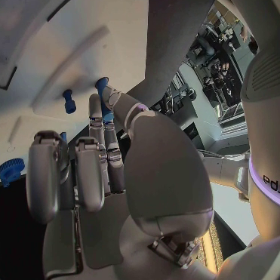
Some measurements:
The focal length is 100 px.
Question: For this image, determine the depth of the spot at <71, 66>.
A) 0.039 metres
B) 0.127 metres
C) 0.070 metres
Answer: C

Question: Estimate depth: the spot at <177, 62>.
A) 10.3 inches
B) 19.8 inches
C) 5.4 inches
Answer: A

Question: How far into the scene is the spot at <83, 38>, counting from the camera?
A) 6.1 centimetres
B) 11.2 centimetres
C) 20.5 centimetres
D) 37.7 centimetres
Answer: A

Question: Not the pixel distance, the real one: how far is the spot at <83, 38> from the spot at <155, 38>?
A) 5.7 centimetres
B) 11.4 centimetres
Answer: B

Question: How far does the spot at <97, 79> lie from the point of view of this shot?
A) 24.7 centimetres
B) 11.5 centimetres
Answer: B

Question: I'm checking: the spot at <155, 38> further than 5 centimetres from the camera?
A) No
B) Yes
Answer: B

